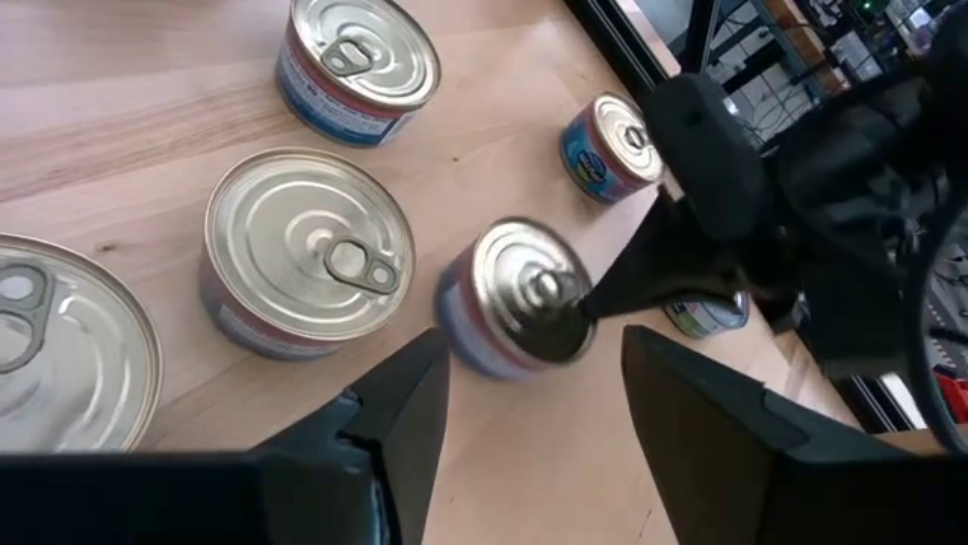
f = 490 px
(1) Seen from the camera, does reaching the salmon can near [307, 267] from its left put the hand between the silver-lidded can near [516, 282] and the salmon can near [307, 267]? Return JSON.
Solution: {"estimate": "no"}
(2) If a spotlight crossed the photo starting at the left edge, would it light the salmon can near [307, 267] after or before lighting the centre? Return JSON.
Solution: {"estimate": "before"}
